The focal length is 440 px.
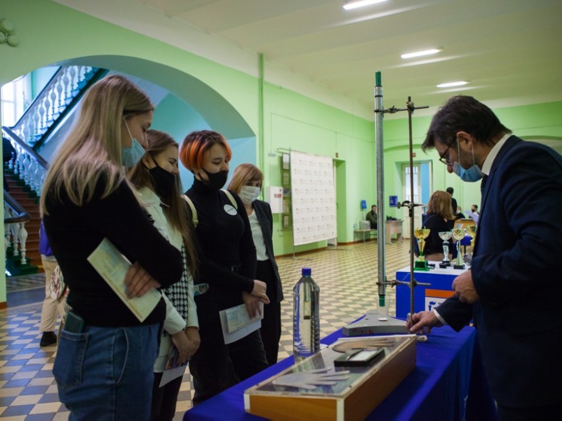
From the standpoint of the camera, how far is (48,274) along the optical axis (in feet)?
13.4

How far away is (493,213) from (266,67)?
8.74m

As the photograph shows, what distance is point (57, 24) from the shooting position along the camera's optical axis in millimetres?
5542

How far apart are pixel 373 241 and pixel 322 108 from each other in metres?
4.89

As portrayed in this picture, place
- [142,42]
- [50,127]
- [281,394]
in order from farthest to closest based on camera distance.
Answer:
1. [50,127]
2. [142,42]
3. [281,394]

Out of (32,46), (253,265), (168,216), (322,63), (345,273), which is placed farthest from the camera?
(322,63)

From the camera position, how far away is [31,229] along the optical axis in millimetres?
8923

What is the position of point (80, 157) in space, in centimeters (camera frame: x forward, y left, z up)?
(105, 47, 13)

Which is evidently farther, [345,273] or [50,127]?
[50,127]

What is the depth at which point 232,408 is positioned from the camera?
1106mm

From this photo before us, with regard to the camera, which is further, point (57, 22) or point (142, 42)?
point (142, 42)

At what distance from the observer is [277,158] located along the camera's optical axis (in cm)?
961

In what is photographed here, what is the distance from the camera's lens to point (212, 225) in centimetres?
185

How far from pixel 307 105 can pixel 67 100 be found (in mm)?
5985

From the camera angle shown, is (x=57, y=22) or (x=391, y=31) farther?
(x=391, y=31)

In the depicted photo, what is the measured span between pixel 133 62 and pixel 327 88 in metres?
6.23

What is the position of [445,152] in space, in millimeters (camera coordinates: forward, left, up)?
(1433, -542, 191)

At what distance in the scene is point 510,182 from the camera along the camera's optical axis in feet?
3.76

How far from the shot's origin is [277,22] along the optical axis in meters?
7.42

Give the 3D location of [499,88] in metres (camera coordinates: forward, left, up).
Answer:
(11.86, -5.98, 3.34)

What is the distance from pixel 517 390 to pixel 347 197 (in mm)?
11651

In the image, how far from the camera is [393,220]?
1355 centimetres

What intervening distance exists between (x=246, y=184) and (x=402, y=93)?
1089 cm
